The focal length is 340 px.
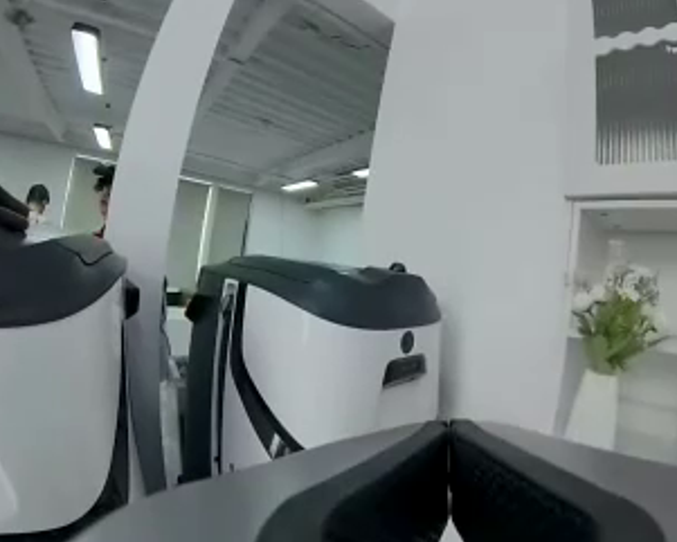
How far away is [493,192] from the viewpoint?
0.933 meters

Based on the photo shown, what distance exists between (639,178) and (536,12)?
2.782 feet

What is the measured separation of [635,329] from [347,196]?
5.033m

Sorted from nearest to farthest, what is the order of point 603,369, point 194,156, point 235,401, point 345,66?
point 603,369 → point 235,401 → point 345,66 → point 194,156

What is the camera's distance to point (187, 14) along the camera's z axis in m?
1.068

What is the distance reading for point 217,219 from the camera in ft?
19.822

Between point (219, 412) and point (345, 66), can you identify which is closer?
point (219, 412)

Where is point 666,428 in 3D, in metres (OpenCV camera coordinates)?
(0.674, 0.362, 0.469)

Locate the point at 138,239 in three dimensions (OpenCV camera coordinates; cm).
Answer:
(-64.7, -9.6, 109.2)

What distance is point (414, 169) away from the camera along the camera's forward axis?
4.146ft

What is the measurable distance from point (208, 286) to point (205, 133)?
13.659 ft

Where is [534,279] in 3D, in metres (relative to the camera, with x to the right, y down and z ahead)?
(0.511, 0.027, 0.796)

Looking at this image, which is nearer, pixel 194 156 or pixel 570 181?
pixel 570 181

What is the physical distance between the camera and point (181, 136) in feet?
3.696

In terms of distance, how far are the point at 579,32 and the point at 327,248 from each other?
5.132 m

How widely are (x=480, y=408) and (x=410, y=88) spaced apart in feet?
4.264

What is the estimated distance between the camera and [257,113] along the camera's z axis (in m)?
3.620

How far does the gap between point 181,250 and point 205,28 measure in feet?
16.989

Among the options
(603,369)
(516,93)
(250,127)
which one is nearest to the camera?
(603,369)

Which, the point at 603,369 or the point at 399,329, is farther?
the point at 399,329

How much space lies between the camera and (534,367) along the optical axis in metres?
0.771

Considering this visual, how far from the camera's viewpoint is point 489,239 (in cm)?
93.5

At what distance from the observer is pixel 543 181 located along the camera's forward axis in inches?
31.10
